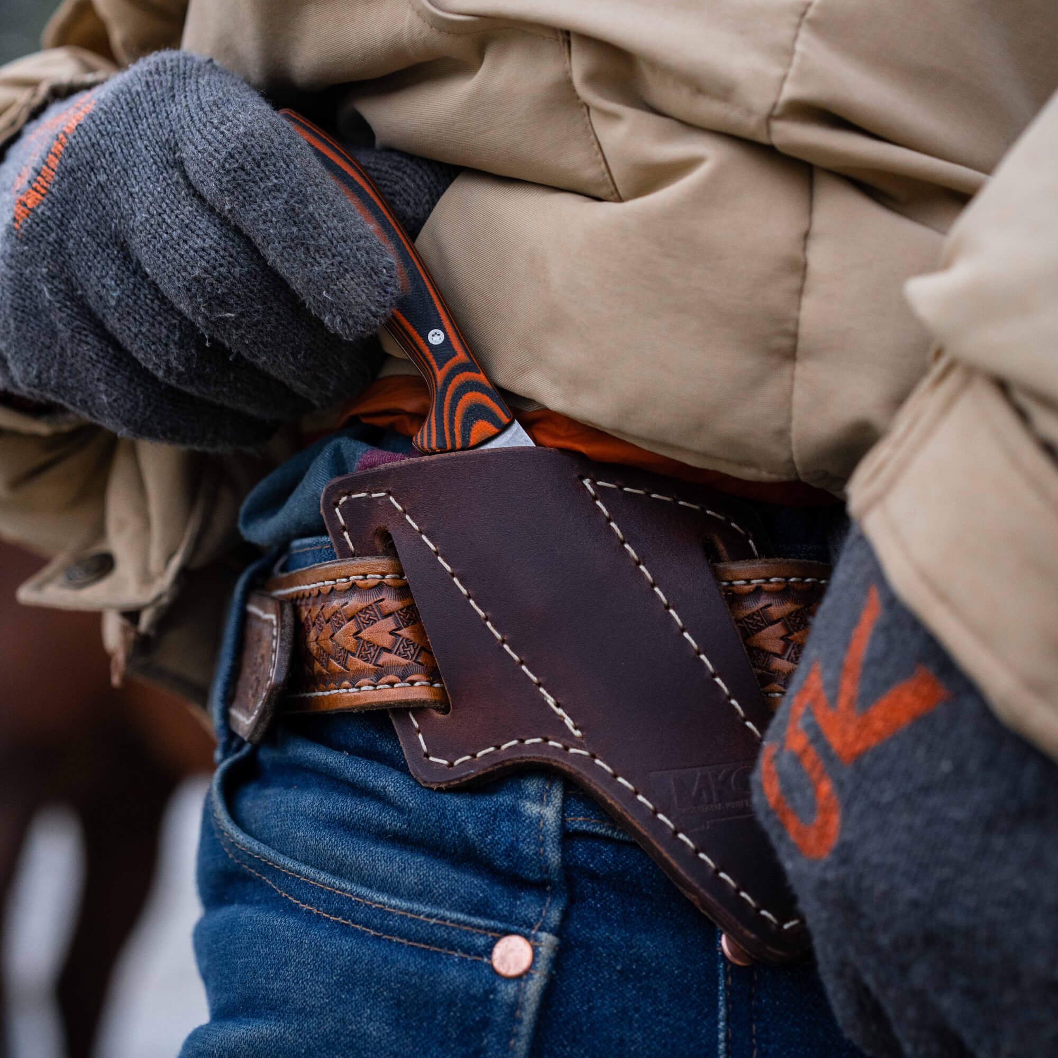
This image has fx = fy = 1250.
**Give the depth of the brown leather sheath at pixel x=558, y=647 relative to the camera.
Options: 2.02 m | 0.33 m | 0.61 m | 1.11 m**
0.33 m

